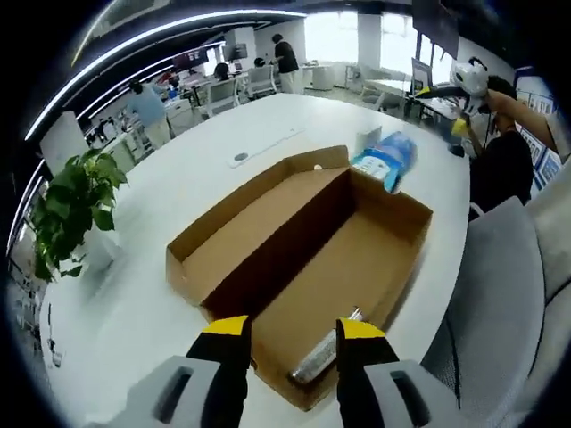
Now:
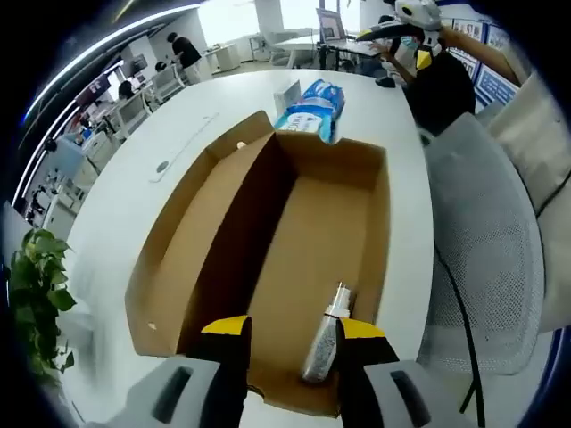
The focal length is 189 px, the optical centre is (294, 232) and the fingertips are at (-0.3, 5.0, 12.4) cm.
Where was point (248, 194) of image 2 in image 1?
[311, 210]
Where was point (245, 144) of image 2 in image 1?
[322, 168]
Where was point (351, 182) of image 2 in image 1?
[397, 231]
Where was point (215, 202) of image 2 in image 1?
[283, 206]
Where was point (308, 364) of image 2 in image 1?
[300, 366]
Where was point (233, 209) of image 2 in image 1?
[295, 219]
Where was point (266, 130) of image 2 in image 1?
[343, 164]
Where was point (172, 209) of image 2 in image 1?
[240, 197]
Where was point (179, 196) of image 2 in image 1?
[251, 188]
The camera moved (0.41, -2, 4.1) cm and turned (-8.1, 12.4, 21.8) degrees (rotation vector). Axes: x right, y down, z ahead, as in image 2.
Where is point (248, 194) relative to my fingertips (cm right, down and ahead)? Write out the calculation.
In image 1: (311, 210)
Lens distortion: small
Without the rotation = (311, 210) rotated by (8.1, -12.4, -21.8) degrees = (256, 185)
Parallax in y = 185 - 194 = -9 px, too small to triangulate
Depth ≈ 20.9 cm
Right of the camera ≈ -5.3 cm
Down from the camera ≈ -4.3 cm
From the fingertips = (right, down, depth) - fingertips = (-5.3, -4.3, 20.9) - (-0.3, 5.0, 12.4) = (-5.0, -9.3, 8.5) cm
Between the fingers? no
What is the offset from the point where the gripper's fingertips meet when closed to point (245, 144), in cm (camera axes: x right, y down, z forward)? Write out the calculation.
In image 1: (322, 168)
Lens distortion: small
Without the rotation = (322, 168) rotated by (8.1, -12.4, -21.8) degrees = (249, 138)
Parallax in y = 138 - 144 = -6 px, too small to triangulate
Depth ≈ 26.9 cm
Right of the camera ≈ -7.7 cm
Down from the camera ≈ -13.9 cm
From the fingertips = (right, down, depth) - fingertips = (-7.7, -13.9, 26.9) - (-0.3, 5.0, 12.4) = (-7.4, -18.9, 14.5) cm
Between the fingers? no
